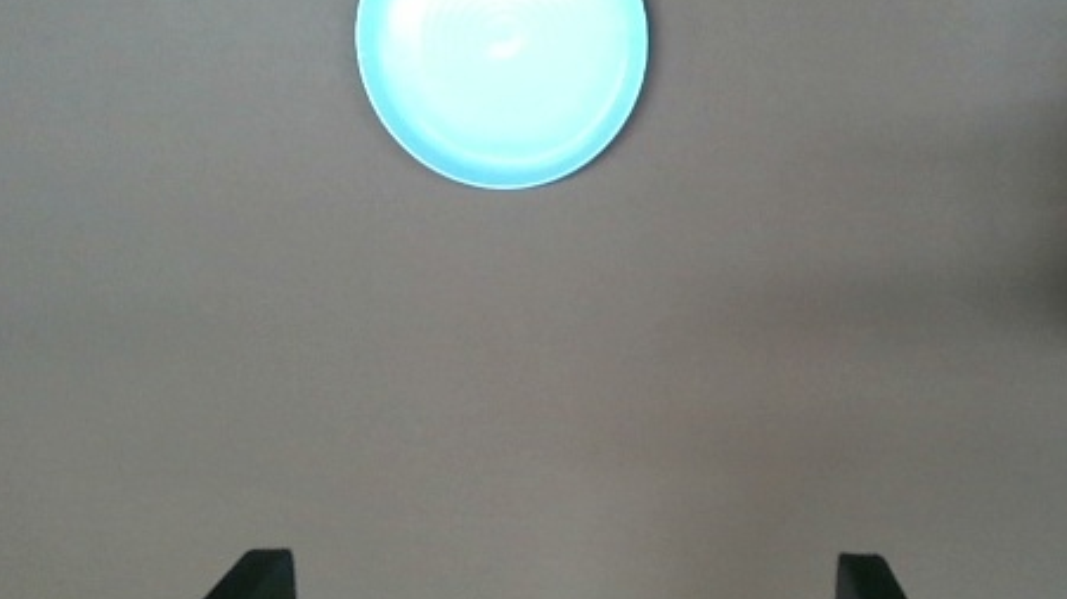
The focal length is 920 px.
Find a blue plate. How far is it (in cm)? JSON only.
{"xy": [502, 17], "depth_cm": 58.0}
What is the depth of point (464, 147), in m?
0.60
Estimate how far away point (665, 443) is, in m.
0.65
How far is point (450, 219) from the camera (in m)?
0.62
